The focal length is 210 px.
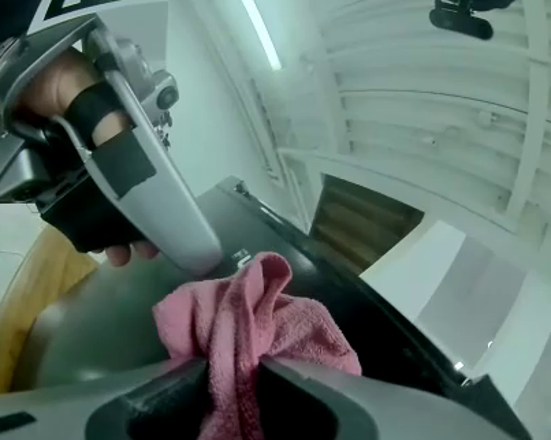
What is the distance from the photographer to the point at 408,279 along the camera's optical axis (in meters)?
1.784

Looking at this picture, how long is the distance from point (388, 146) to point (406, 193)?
530mm

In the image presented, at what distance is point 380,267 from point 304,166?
206.6cm

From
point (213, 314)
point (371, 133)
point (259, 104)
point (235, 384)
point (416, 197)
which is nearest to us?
point (235, 384)

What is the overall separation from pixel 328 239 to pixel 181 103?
9.582ft

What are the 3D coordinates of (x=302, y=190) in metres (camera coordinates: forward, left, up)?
(3.575, -0.463, 0.497)

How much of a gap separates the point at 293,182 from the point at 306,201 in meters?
0.438

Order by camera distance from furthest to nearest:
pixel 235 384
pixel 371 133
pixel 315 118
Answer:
1. pixel 315 118
2. pixel 371 133
3. pixel 235 384

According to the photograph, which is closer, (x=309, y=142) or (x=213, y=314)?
(x=213, y=314)

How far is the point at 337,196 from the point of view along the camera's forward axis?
277.0cm

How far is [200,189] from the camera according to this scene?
3.385 meters

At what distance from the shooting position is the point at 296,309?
110 mm

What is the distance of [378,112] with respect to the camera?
1.893 meters

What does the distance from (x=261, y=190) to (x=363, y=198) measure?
81.62 inches

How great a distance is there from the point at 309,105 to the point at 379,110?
958 mm

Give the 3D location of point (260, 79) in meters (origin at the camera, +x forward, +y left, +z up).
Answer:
(2.962, 0.149, 2.148)

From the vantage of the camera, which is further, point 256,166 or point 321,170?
point 256,166

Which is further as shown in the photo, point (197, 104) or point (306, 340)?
point (197, 104)

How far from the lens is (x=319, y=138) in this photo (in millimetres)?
2775

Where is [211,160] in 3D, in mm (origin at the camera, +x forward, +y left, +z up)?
(3319, 1032, 1015)

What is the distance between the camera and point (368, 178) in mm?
2118

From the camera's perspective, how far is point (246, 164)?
3.691m

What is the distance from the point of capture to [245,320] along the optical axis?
97 millimetres
